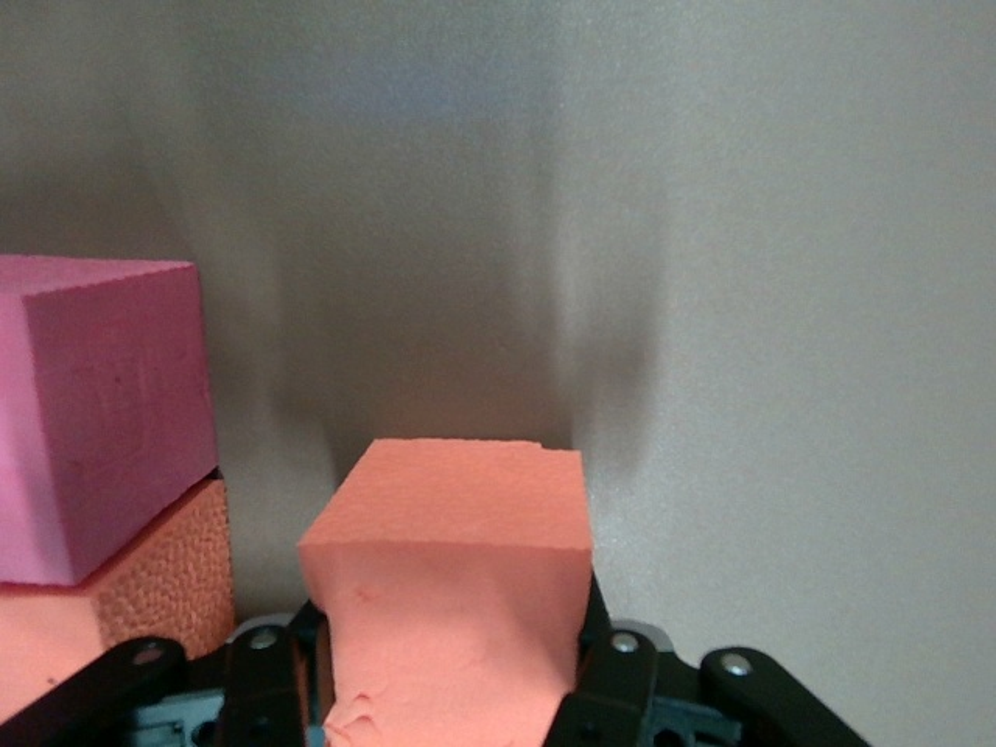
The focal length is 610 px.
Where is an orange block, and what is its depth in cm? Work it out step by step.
Position in the image: (447, 553)
Edges: (310, 592), (587, 592)
Size in the image = 587 − 310 = 277 px
True size ≈ 5.3 cm
Depth = focal length × true size ÷ size in the image = 610 × 5.3 ÷ 277 = 11.7 cm
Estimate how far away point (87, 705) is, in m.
0.09
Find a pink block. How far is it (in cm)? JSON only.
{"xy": [105, 397], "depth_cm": 12.7}
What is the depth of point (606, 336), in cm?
16.6
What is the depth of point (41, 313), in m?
0.11
